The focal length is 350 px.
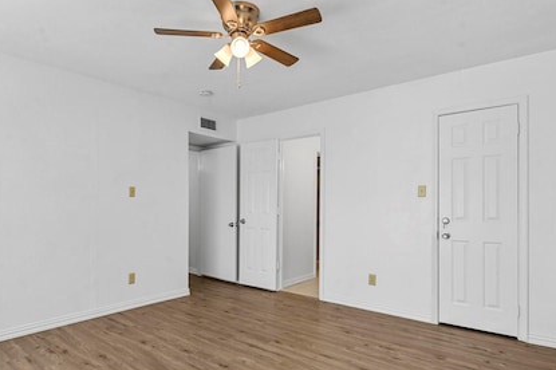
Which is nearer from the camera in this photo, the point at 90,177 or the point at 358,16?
the point at 358,16

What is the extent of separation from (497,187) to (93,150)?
4.03 m

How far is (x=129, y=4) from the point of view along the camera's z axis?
2364 millimetres

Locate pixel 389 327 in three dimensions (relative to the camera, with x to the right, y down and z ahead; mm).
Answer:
(1087, 1429, 3532)

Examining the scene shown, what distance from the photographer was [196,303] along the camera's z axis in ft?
13.8

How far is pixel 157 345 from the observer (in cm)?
291

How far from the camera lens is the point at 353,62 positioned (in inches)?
136

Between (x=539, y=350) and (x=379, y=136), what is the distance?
2.46m

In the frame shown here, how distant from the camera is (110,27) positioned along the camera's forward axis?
266cm

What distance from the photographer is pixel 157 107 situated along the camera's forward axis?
14.2 ft

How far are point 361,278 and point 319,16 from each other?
3.01m

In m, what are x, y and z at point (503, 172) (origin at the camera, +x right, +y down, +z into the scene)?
(2.05, -0.10, 3.47)

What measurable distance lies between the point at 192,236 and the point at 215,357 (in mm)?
3402

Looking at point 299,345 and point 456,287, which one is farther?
point 456,287

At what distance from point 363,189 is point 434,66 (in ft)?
4.70

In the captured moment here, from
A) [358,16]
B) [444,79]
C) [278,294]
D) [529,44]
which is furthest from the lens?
[278,294]

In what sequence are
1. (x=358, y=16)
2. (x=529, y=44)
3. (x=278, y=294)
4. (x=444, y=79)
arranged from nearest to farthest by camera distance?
(x=358, y=16) < (x=529, y=44) < (x=444, y=79) < (x=278, y=294)

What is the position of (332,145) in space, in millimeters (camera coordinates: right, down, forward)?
(658, -471, 4528)

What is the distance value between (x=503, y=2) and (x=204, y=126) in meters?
3.52

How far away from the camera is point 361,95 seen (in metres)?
4.35

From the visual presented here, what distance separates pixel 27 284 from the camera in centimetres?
308

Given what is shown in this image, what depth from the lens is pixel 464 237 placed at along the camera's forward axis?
3.62 meters
